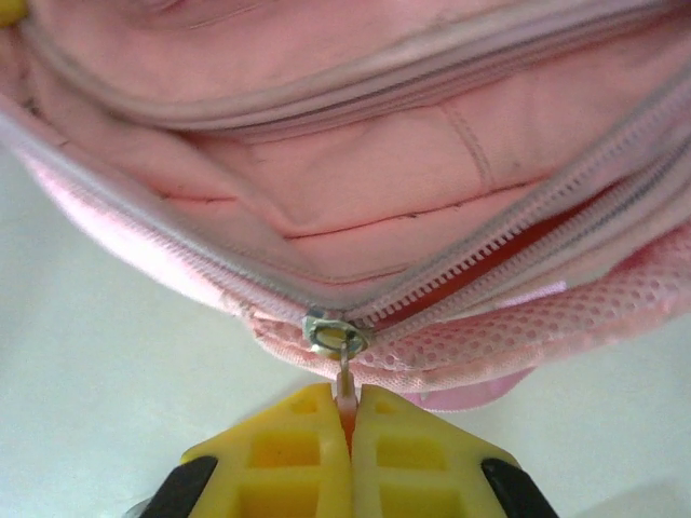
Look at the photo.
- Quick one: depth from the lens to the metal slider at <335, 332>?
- About 0.097 m.
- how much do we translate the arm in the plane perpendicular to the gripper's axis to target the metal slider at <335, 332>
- Shift 0.003 m to the left and 0.013 m up.
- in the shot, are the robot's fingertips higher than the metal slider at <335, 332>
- No.
